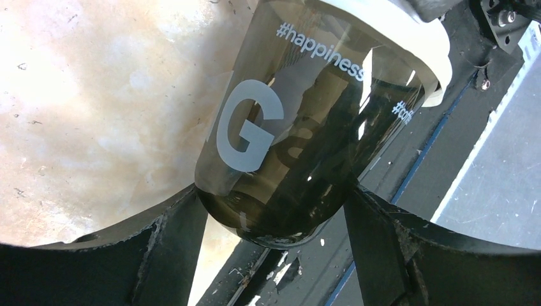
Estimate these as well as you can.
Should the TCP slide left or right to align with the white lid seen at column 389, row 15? right
